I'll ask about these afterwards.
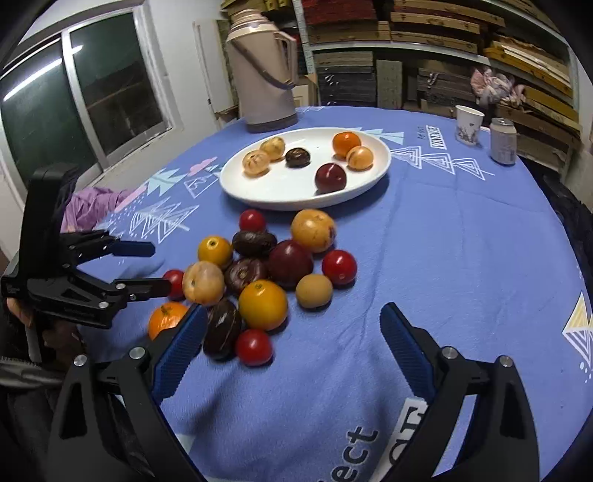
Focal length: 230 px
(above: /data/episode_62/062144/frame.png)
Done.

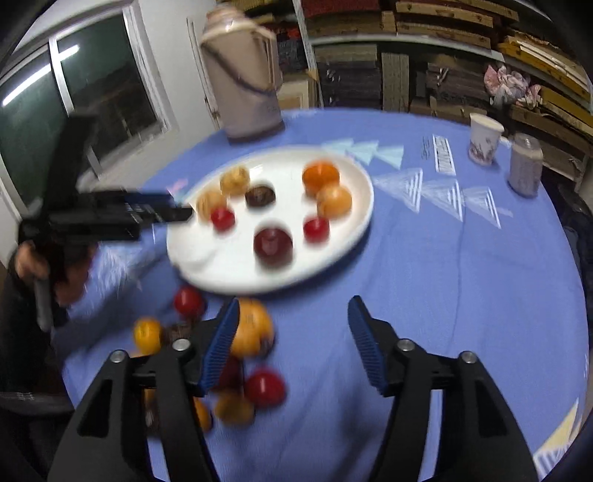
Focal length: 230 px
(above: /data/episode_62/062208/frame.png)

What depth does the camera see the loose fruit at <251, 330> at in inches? about 6.1 inches
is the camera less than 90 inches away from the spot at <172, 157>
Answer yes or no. yes
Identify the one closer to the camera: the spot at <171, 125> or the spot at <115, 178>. the spot at <115, 178>
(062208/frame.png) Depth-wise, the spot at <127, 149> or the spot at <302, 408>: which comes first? the spot at <302, 408>
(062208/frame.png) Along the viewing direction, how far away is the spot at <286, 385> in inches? about 5.9 inches
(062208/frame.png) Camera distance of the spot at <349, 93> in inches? about 45.5 inches
